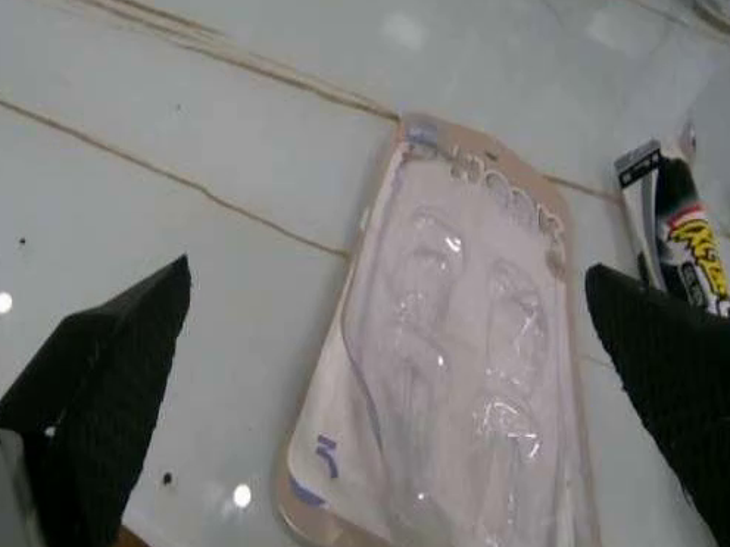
Query: Could you tell me how far apart the black-and-yellow wrapper @ <680, 230> and pixel <439, 274> really are?
Result: About 0.142 metres.
Query: Could you tell me how far apart pixel <571, 36> and pixel <527, 365> really are?
Result: About 0.296 metres.
Query: Could you tell me how far apart pixel <222, 399> and pixel <109, 371> really are?
Result: About 0.098 metres.
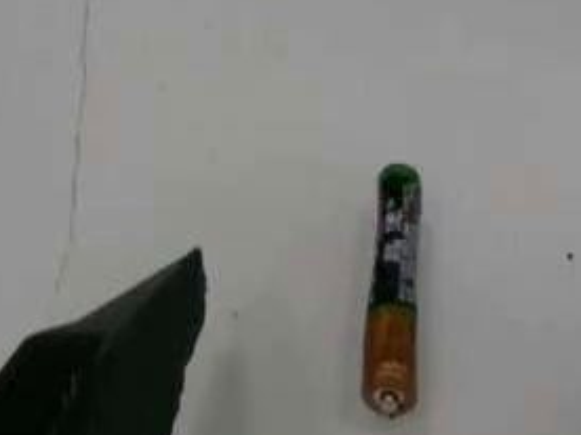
Query: Could you tell me how far apart pixel <51, 383> and the small battery @ <392, 288> really are?
Result: About 0.063 metres.
Query: Could you tell me how far apart pixel <356, 358> and pixel <459, 112> really are?
Result: About 0.062 metres.
Query: Could you tell me how far apart pixel <558, 122> and pixel <28, 47> really are?
Result: About 0.143 metres.
